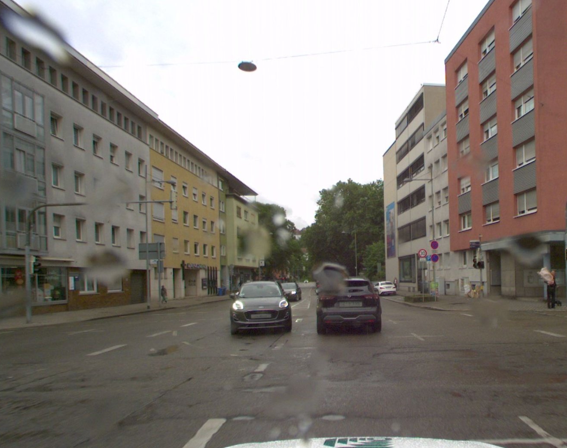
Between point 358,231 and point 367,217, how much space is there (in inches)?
117

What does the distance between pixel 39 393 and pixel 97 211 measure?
2639 cm

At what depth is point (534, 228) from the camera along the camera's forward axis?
68.7 feet

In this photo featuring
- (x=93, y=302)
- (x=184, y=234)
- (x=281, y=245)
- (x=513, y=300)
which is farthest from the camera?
(x=281, y=245)

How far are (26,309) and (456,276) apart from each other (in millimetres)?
28449

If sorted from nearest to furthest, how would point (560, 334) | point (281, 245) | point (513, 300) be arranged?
point (560, 334) < point (513, 300) < point (281, 245)

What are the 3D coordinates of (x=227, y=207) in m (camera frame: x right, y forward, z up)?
(-6.94, 57.99, 1.90)

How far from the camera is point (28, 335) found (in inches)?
567

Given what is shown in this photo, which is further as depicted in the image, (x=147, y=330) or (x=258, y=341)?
(x=147, y=330)

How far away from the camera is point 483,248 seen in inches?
1022

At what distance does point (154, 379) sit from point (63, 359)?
142 inches

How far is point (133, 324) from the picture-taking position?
17.2 metres

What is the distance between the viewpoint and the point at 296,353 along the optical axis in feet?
27.2

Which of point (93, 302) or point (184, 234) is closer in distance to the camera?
point (93, 302)

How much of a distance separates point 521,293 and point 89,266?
27649 mm

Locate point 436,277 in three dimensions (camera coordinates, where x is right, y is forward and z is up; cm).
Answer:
(1349, 3460, -454)

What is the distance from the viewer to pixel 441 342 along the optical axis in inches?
341

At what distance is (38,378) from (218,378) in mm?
3023

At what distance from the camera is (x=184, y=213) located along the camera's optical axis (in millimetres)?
45845

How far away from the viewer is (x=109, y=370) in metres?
7.56

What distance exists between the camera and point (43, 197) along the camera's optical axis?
25.5m

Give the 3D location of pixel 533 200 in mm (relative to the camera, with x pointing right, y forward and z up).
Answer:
(13860, 21451, 1364)
